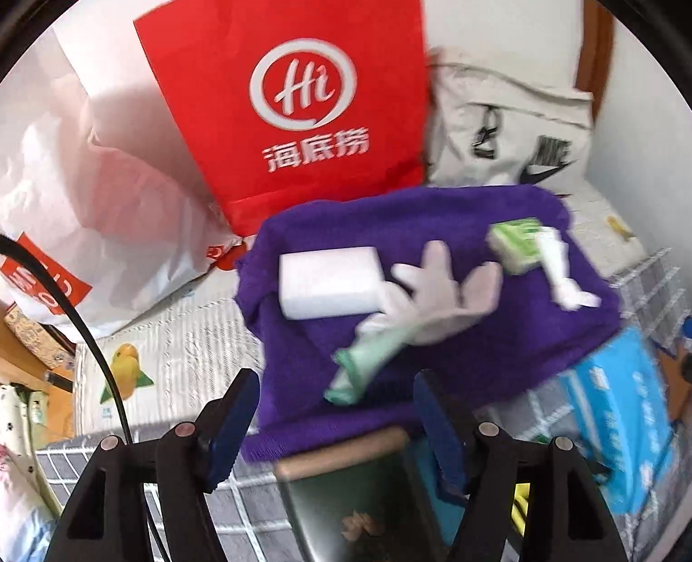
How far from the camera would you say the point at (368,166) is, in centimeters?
26.5 cm
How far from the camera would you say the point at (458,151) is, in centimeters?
27.2 cm
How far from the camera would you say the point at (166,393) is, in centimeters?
20.5 cm
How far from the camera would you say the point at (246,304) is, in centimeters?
20.4 cm
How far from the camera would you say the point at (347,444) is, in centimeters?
13.0 cm
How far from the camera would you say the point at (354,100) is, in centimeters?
20.5 cm
